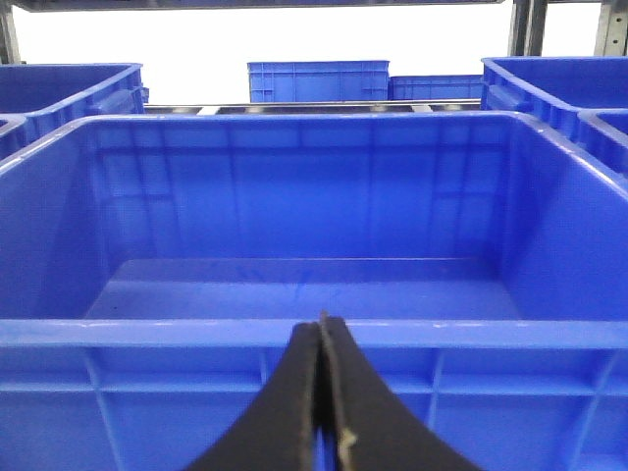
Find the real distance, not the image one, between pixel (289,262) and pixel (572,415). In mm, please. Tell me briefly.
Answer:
Pixel (572,415) lies at a distance from pixel (289,262) of about 351 mm.
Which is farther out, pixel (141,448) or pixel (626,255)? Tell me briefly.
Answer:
Of pixel (141,448) and pixel (626,255), the camera is farther from pixel (626,255).
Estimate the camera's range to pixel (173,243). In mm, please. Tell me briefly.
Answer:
From where the picture was taken, pixel (173,243) is about 526 mm away.
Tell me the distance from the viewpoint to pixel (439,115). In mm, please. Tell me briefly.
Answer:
Pixel (439,115) has a depth from the camera of 459 mm.
